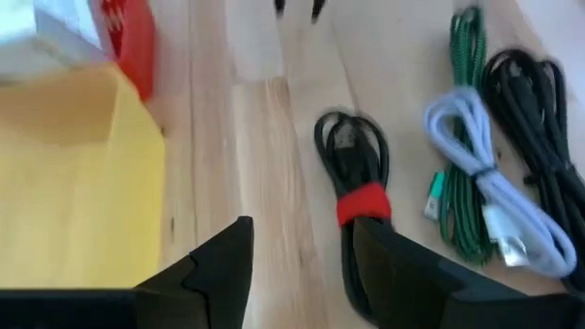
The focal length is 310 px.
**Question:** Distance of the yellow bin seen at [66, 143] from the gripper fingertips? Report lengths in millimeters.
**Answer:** 241 millimetres

